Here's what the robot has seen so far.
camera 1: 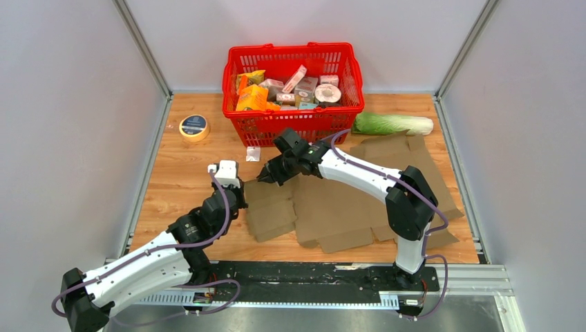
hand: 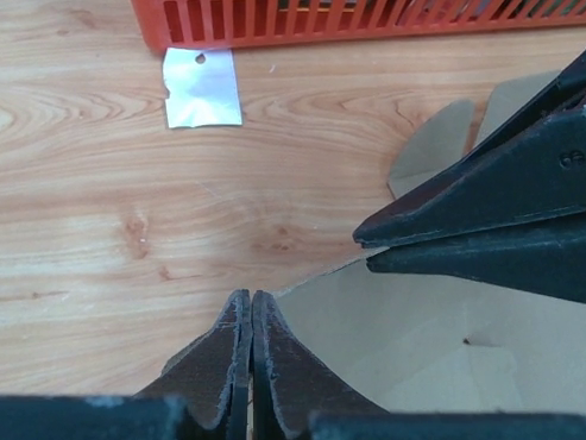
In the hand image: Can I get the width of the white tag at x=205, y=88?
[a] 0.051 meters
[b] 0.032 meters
[a]
